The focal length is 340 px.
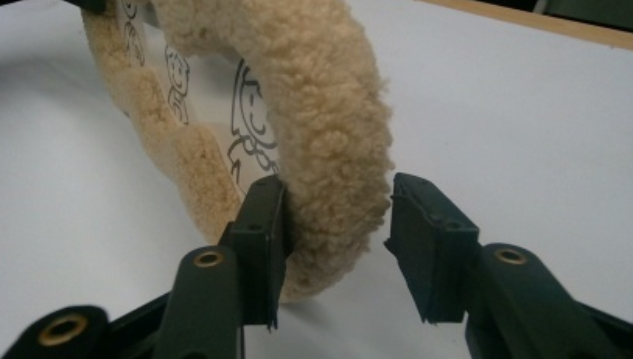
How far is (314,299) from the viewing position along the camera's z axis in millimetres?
158

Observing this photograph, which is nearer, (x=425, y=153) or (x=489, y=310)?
(x=489, y=310)

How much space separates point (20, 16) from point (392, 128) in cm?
45.4

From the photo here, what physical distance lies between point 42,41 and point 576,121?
497mm

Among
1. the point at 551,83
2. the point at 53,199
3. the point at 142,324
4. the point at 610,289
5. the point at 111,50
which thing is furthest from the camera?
the point at 551,83

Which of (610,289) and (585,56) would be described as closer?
(610,289)

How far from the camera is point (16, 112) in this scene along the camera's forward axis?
0.261 metres

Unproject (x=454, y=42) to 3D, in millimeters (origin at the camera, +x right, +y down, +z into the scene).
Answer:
(136, -135, 333)

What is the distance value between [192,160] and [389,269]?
0.111 meters

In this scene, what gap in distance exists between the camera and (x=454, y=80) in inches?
11.27

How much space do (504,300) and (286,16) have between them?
7.5 cm

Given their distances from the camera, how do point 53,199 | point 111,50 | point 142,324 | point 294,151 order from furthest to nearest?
point 111,50, point 53,199, point 294,151, point 142,324

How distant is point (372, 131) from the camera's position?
0.286 ft

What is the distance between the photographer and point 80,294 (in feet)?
0.526

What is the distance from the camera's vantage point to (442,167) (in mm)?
216

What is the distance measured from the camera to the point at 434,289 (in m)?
0.075

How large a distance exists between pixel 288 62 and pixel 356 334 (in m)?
0.119

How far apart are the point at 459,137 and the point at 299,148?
0.185 m

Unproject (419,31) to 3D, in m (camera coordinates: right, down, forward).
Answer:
(0.106, -0.153, 0.350)

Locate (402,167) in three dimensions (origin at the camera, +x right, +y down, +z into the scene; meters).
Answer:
(0.054, -0.008, 0.216)

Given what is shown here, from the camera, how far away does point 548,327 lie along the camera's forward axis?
51 millimetres

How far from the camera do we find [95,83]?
11.42 inches
